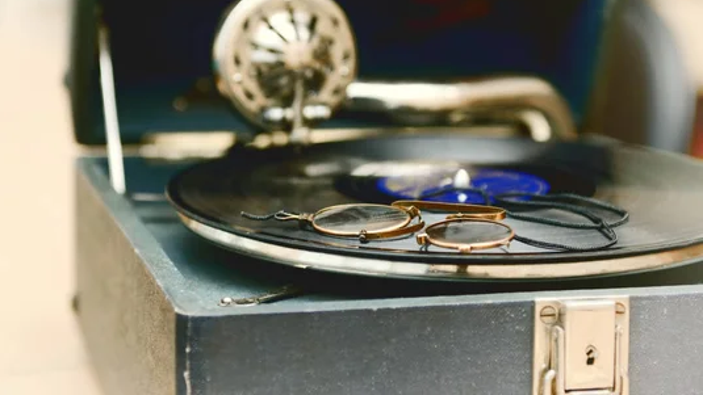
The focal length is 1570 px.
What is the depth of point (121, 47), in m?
0.831
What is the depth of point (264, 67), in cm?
73.3
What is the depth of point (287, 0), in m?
0.735
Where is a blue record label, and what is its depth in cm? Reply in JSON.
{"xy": [460, 180], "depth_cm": 67.6}
